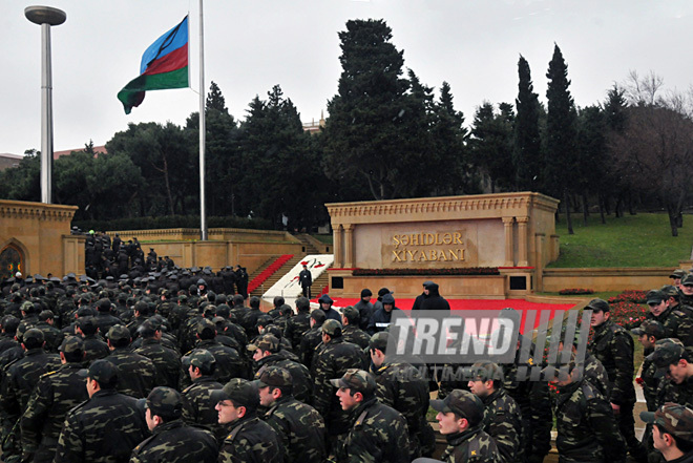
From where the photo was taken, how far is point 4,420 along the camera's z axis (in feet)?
22.5

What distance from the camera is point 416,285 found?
25.1 m

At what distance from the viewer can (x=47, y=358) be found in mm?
5969

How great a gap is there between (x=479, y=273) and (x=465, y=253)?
1.47 meters

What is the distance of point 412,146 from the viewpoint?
128 feet

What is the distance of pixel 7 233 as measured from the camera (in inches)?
840

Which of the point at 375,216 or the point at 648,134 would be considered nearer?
the point at 375,216

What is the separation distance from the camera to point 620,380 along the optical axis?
6105mm

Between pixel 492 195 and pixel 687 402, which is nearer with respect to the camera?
pixel 687 402

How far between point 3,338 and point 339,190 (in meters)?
42.1

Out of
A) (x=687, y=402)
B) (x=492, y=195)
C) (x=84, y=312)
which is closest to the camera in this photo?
(x=687, y=402)

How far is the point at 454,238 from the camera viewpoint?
2527 centimetres

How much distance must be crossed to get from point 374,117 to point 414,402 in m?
36.1

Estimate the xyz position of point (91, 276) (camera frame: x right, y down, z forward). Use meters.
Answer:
(-10.98, 1.95, 24.00)

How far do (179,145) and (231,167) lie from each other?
188 inches

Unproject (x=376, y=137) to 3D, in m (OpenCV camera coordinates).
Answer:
(2.12, -6.68, 39.34)

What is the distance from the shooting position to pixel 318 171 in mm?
47375

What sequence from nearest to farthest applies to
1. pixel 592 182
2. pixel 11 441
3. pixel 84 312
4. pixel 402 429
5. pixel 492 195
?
pixel 402 429 → pixel 11 441 → pixel 84 312 → pixel 492 195 → pixel 592 182

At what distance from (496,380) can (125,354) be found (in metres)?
3.78

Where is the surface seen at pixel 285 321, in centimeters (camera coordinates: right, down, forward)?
(-99, 145, 895)

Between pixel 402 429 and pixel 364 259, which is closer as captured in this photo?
pixel 402 429

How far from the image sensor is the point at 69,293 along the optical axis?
12.8m

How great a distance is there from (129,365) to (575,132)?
4532 cm
